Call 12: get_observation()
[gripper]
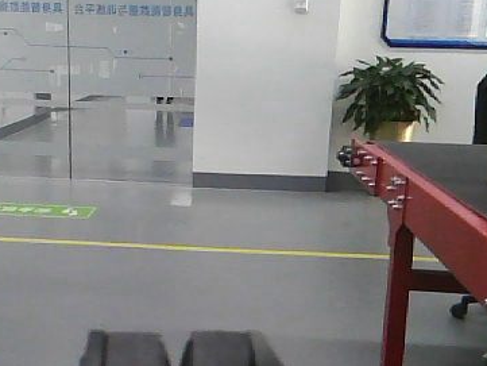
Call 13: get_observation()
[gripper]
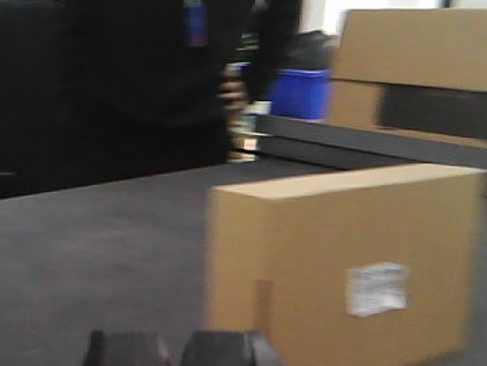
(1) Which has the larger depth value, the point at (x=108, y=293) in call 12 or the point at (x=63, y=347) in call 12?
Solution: point at (x=108, y=293) in call 12
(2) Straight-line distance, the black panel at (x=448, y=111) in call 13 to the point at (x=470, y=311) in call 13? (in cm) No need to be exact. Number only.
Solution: 62
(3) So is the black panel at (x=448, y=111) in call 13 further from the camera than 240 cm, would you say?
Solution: No
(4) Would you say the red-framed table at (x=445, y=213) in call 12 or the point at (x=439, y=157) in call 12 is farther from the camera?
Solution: point at (x=439, y=157) in call 12
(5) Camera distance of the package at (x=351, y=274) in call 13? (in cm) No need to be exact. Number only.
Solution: 47
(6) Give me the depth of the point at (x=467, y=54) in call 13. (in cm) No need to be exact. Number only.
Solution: 119
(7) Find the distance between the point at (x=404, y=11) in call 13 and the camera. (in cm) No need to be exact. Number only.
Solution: 127
